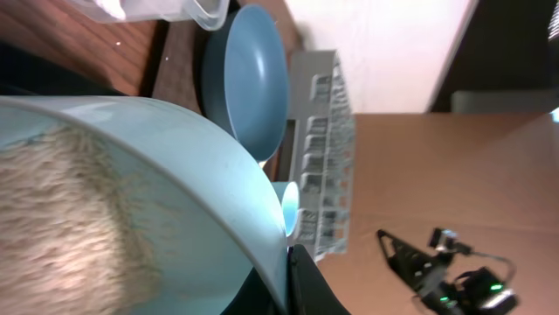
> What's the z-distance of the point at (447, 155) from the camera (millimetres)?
The depth is 1051 millimetres.
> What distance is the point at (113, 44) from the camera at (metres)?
Roughly 0.228 metres from the viewpoint.
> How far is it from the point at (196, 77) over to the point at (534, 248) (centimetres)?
Close to 115.7 centimetres.
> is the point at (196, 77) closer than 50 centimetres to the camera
yes
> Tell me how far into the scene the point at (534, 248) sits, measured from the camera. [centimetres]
Approximately 91.3 centimetres.
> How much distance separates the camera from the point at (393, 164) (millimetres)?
Close to 1108 millimetres.
